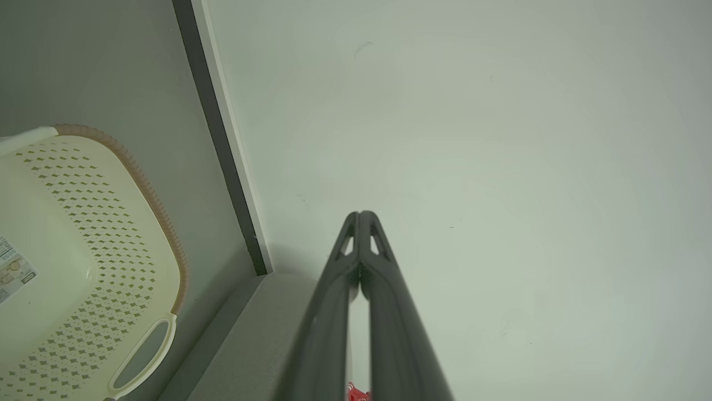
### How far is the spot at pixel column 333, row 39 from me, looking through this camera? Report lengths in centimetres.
The spot at pixel column 333, row 39 is at a depth of 36.2 centimetres.

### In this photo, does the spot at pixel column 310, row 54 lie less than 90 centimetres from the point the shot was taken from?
Yes.

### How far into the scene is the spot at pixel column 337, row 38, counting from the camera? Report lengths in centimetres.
The spot at pixel column 337, row 38 lies at roughly 36.0 centimetres from the camera.

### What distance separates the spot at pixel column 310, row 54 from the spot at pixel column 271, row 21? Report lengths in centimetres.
The distance of the spot at pixel column 310, row 54 from the spot at pixel column 271, row 21 is about 6.7 centimetres.

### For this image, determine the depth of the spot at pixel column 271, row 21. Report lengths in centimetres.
The spot at pixel column 271, row 21 lies at roughly 36.7 centimetres from the camera.

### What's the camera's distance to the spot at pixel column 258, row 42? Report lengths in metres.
The spot at pixel column 258, row 42 is at a depth of 0.393 metres.

